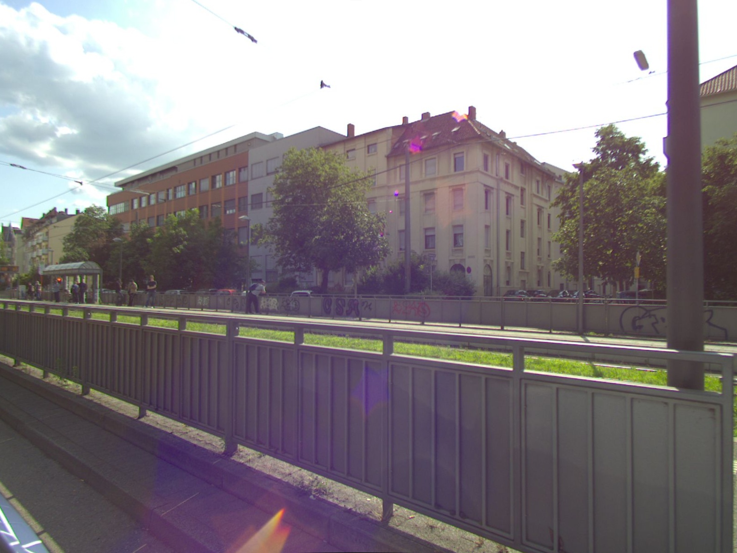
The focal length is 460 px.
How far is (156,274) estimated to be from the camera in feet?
170

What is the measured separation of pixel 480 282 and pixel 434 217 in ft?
25.7

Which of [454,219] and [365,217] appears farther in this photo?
[454,219]

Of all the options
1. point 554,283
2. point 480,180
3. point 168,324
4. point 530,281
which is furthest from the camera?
point 554,283

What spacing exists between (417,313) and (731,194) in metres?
14.3

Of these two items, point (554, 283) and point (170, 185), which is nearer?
point (554, 283)

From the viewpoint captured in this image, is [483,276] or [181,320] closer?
[181,320]

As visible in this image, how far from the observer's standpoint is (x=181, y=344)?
38.9 feet

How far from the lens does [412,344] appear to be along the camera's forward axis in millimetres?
12297

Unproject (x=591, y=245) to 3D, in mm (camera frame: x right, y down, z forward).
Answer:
(8994, -1218, 18738)

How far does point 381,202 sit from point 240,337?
37158 millimetres

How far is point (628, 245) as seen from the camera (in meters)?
18.3

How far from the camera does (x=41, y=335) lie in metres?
5.89

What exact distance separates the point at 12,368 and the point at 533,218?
52.3 metres

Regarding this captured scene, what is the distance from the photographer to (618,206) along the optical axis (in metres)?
18.8

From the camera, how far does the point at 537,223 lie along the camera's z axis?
176 feet

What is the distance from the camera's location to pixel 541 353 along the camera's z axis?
10.8 metres

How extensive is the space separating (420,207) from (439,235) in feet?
12.4

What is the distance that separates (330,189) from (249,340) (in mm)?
24491

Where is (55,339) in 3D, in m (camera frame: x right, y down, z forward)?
(-3.91, 0.76, 5.66)

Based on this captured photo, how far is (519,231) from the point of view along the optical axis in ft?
165

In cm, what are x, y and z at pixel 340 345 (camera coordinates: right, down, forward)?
(-74, 174, 1196)

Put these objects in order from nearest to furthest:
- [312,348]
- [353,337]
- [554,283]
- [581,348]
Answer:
[581,348] → [312,348] → [353,337] → [554,283]
